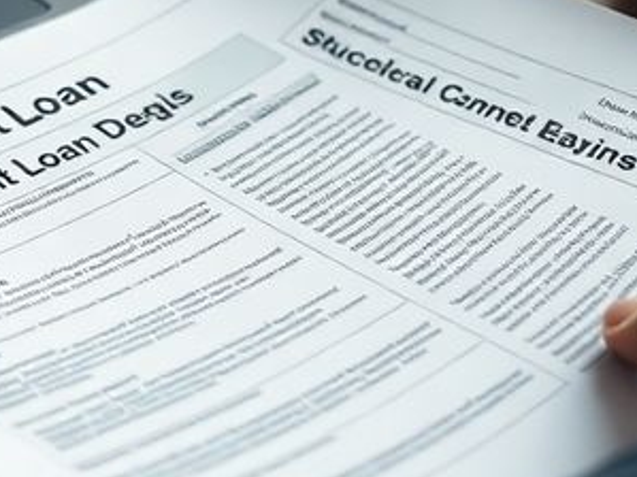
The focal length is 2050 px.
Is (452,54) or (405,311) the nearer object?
(405,311)

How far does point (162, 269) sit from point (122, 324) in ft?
0.12

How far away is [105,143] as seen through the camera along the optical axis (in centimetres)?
78

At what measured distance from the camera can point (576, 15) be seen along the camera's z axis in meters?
0.85

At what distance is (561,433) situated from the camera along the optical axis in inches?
26.0

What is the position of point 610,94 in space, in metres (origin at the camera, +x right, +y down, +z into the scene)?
(0.11, -0.06, 0.81)

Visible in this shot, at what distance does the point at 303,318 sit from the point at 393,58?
17 cm

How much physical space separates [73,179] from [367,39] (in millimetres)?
149

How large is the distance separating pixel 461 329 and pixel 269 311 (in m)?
0.06

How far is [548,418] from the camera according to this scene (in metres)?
0.67

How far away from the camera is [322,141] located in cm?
79

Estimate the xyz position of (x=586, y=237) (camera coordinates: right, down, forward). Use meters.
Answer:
(0.09, 0.00, 0.74)

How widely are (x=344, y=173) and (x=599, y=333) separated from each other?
126 mm

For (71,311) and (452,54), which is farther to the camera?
(452,54)

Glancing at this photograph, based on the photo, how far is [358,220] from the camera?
2.46ft

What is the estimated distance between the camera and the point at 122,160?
0.78m

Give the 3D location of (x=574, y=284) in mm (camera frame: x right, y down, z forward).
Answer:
(87, 15, 722)

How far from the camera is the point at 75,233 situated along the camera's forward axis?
29.0 inches

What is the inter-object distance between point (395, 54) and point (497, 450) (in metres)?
0.23

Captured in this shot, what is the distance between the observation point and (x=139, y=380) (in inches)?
26.3
